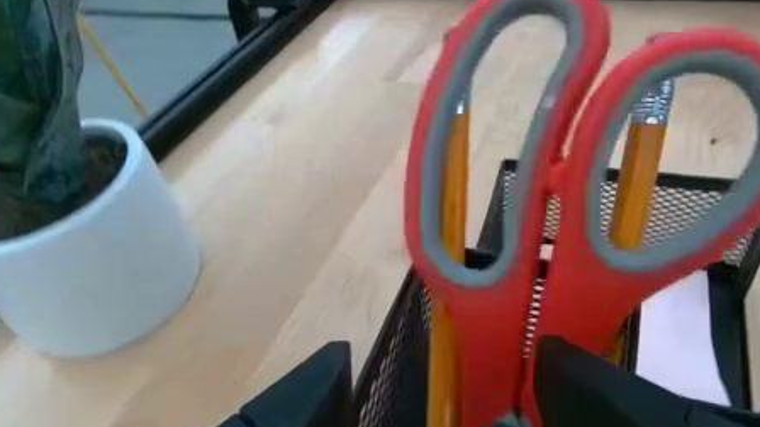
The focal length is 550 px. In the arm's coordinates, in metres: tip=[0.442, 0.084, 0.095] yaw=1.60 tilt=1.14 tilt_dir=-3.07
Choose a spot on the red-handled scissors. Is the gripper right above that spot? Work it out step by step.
Red-handled scissors: at (604, 278)
Spot straight below the gripper: (438, 357)
Offset right in the picture ≈ 0.030 m
Offset up in the picture ≈ 0.002 m
Picture right, in the arm's axes = (cos(yaw), sin(yaw)) = (cos(1.60), sin(1.60)) = (-0.029, 1.000)
Picture up, in the arm's axes = (-sin(yaw), cos(yaw)) = (-1.000, -0.029)
Move = offset right · picture right + offset up · picture up = 0.030 · (-0.029, 1.000) + 0.002 · (-1.000, -0.029) = (-0.003, 0.030) m
New position = tip + move = (0.442, 0.084) + (-0.003, 0.030) = (0.439, 0.114) m
Length of the move = √((-0.003)² + 0.030²) = 0.030 m
Lined up (within 0.02 m)? 0.030 ≥ 0.02, so no
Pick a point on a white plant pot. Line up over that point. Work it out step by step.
White plant pot: at (83, 282)
Spot straight below the gripper: (438, 357)
Offset right in the picture ≈ -0.147 m
Offset up in the picture ≈ 0.095 m
Picture right, in the arm's axes = (cos(yaw), sin(yaw)) = (cos(1.60), sin(1.60)) = (-0.029, 1.000)
Picture up, in the arm's axes = (-sin(yaw), cos(yaw)) = (-1.000, -0.029)
Move = offset right · picture right + offset up · picture up = -0.147 · (-0.029, 1.000) + 0.095 · (-1.000, -0.029) = (-0.091, -0.150) m
New position = tip + move = (0.442, 0.084) + (-0.091, -0.150) = (0.351, -0.066) m
Length of the move = √((-0.091)² + (-0.150)²) = 0.175 m
Lined up before moving (within 0.02 m)? 0.175 ≥ 0.02, so no
